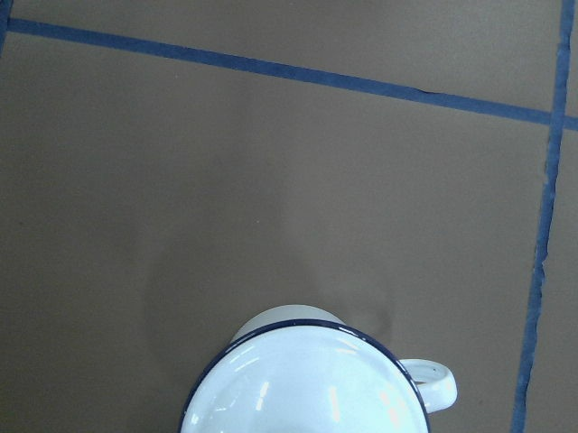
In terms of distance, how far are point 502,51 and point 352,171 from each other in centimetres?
14.0

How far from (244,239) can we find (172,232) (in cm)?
4.9

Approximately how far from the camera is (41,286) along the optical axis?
277mm

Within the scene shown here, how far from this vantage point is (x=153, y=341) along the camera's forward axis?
0.911ft

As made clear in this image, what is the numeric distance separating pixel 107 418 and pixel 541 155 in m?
0.345

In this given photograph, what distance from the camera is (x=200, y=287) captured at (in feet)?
0.922

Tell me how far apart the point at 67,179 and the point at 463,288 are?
27.9 cm

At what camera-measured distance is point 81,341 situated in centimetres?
27.6

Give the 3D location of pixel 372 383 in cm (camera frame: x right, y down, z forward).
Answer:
(3.5, 6.9, 17.6)

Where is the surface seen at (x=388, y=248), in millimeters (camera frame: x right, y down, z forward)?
(68, 20, 287)

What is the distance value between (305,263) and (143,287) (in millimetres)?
109

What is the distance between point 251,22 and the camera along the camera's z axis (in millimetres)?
295

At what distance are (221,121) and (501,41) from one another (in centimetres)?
20.8

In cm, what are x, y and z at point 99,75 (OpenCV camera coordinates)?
(-13.0, -9.9, 28.8)

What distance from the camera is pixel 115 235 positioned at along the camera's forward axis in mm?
281

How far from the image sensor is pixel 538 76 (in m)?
0.299

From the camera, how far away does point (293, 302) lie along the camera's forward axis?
0.283m

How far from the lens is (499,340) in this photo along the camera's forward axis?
0.940 feet
